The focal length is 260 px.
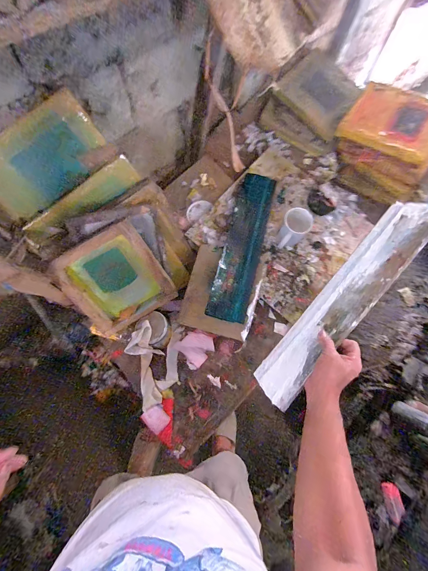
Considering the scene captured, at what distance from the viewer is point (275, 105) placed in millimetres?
917

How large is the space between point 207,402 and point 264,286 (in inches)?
14.60

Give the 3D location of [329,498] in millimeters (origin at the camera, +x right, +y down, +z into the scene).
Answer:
(168, 311, 380)

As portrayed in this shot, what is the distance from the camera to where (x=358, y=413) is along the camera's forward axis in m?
1.400

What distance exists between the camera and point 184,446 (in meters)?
0.668

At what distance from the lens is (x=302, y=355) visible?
1.806 feet

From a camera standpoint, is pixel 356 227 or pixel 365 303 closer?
pixel 365 303

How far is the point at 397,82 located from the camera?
2.024 m

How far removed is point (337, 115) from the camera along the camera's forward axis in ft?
3.009

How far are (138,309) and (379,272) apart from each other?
0.635 metres

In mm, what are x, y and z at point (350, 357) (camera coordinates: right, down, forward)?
(264, 139, 504)

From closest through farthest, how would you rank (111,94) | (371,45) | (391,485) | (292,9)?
(292,9) < (111,94) < (391,485) < (371,45)

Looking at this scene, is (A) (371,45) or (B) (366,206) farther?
(A) (371,45)

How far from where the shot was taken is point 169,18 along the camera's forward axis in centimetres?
69.5

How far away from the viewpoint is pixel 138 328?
2.488 feet

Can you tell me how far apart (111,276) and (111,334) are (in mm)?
189

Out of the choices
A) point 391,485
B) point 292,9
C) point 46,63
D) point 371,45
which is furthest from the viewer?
point 371,45

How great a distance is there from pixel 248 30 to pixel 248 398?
2.797ft

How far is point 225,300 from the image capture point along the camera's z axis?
2.346 ft

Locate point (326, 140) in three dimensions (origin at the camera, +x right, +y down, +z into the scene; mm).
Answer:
(405, -520, 933)

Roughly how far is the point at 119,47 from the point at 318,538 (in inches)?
42.50

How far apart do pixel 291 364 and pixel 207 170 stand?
2.392 ft
